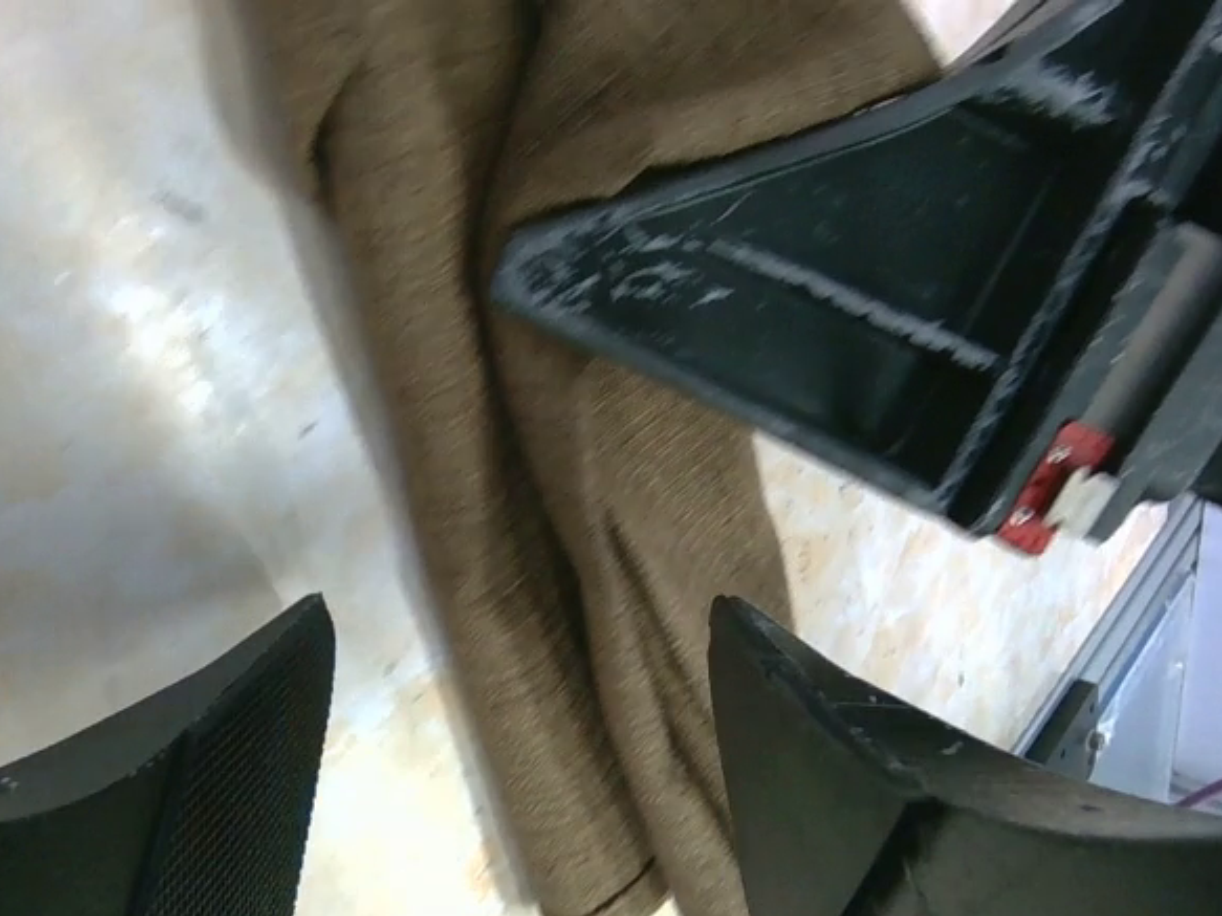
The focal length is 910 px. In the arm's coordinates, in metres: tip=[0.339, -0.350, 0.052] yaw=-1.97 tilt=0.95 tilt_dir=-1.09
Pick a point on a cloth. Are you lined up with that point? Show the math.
Cloth: at (478, 110)
Going straight down, the gripper lands at: (402, 577)
Error right in the image ≈ 0.012 m
Error up in the image ≈ 0.085 m
Image right, in the arm's axes = (cos(yaw), sin(yaw)) = (cos(-1.97), sin(-1.97)) = (-0.389, -0.921)
Image up, in the arm's axes = (-sin(yaw), cos(yaw)) = (0.921, -0.389)
Move = error right * image right + error up * image up = 0.012 * (-0.389, -0.921) + 0.085 * (0.921, -0.389) = (0.074, -0.044) m
Goal = tip + move = (0.339, -0.350) + (0.074, -0.044) = (0.413, -0.394) m
Length of the move = sqrt(0.074^2 + (-0.044)^2) = 0.086 m
Lined up (within 0.02 m)? 0.086 >= 0.02, so no
